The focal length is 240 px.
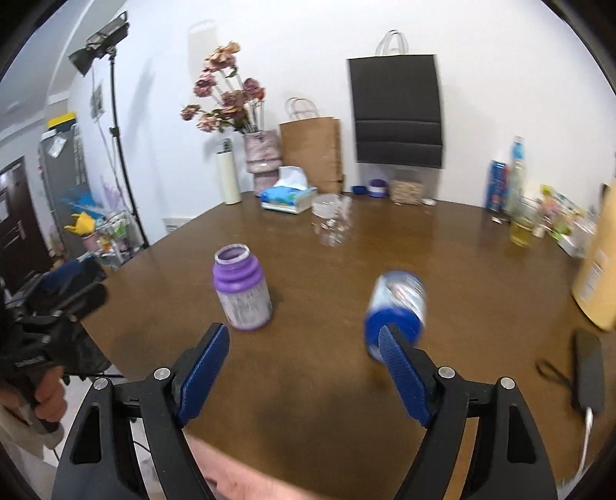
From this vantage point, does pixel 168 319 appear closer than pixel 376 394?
No

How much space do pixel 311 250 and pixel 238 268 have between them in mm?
218

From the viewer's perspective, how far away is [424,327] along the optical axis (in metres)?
0.258

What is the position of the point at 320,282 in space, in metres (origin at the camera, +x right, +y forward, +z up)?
(0.024, 0.364, -0.033)

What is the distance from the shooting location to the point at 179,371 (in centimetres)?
7.1

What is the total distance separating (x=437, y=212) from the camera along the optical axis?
1.872ft

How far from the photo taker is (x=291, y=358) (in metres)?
0.248

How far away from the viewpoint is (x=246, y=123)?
0.683 metres

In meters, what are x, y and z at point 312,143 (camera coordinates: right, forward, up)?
(0.026, 0.693, 0.374)

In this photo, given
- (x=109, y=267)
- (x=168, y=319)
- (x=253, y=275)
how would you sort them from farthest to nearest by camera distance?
(x=109, y=267), (x=168, y=319), (x=253, y=275)

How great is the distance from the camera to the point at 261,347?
0.264 m

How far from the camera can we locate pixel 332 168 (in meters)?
0.704

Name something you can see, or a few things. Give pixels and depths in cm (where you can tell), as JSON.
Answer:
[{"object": "black phone", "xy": [587, 369]}, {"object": "purple jar", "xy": [241, 292], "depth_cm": 25.4}]

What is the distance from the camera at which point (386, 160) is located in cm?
57.8

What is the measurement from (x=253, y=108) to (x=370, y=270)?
1.999 feet

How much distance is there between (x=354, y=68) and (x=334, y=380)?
70.1 centimetres

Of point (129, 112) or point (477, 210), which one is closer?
point (477, 210)

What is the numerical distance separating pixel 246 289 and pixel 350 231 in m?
0.316
